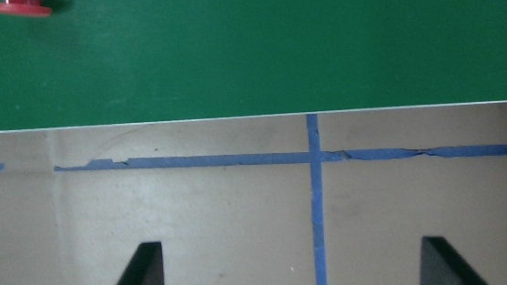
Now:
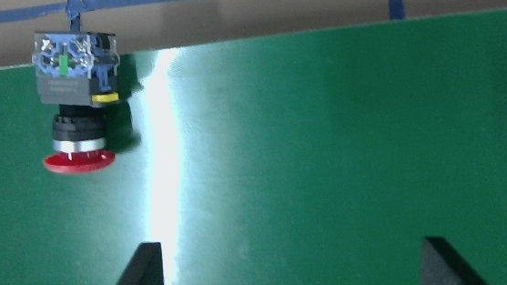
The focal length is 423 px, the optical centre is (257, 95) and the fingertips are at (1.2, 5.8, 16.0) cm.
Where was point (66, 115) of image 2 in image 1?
out of view
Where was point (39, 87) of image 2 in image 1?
out of view
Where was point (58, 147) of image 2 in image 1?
out of view
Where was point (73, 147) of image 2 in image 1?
out of view
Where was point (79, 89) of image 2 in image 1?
out of view
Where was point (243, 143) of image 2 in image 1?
[155, 1]
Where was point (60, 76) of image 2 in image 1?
out of view
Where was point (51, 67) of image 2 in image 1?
out of view
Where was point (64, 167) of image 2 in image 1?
[5, 8]
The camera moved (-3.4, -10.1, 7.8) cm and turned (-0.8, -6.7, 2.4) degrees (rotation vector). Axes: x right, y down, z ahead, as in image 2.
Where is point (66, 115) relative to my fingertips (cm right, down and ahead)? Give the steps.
In image 1: out of view, so can't triangulate
Estimated depth ~ 24.5 cm
Right of the camera = (x - centre x) * depth / focal length = (66 - 257) * 24.5 / 423 = -11.1 cm
Down from the camera = (y - centre y) * depth / focal length = (115 - 95) * 24.5 / 423 = 1.2 cm
Offset = (right, down, depth) - fingertips = (-11.1, 1.2, 24.5) - (1.2, 5.8, 16.0) = (-12.3, -4.6, 8.5) cm
Between the fingers? no
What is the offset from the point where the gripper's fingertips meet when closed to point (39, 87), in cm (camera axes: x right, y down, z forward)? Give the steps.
In image 1: out of view, so can't triangulate
Estimated depth ~ 24.2 cm
Right of the camera = (x - centre x) * depth / focal length = (39 - 257) * 24.2 / 423 = -12.5 cm
Down from the camera = (y - centre y) * depth / focal length = (87 - 95) * 24.2 / 423 = -0.5 cm
Offset = (right, down, depth) - fingertips = (-12.5, -0.5, 24.2) - (1.2, 5.8, 16.0) = (-13.7, -6.3, 8.2) cm
Between the fingers? no
